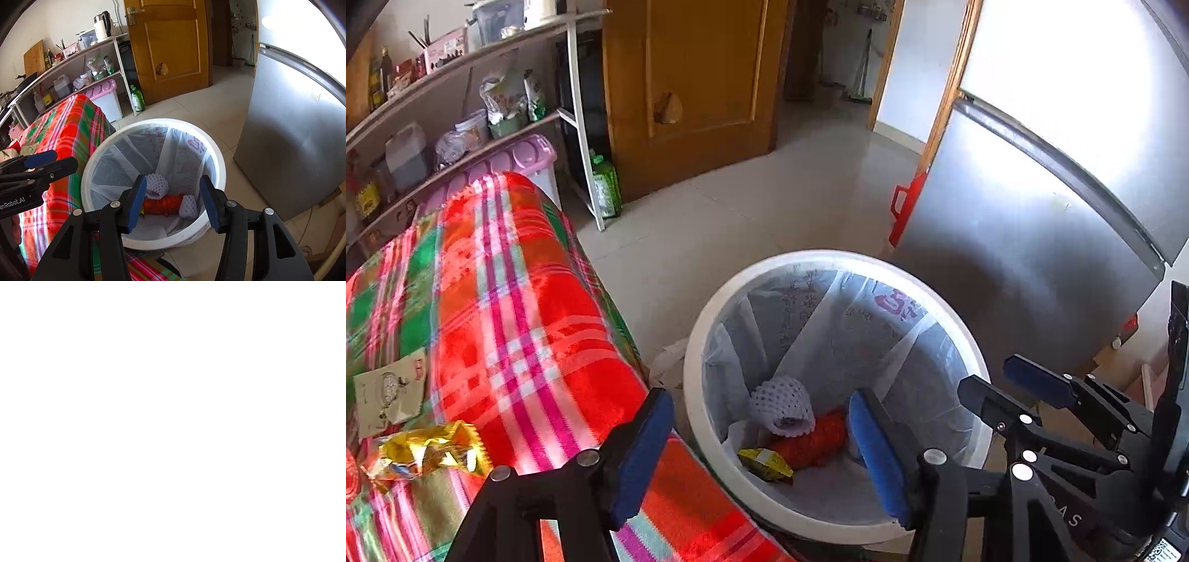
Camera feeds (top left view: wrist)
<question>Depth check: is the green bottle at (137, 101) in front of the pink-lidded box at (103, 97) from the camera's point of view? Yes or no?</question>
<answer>no</answer>
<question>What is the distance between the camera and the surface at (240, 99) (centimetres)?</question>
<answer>122.3 centimetres</answer>
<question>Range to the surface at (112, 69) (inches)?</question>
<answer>39.9 inches</answer>
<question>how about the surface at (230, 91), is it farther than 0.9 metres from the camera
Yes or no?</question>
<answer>yes</answer>
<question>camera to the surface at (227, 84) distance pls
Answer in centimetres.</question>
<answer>149.3 centimetres</answer>
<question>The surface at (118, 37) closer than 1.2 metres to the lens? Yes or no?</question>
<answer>yes</answer>
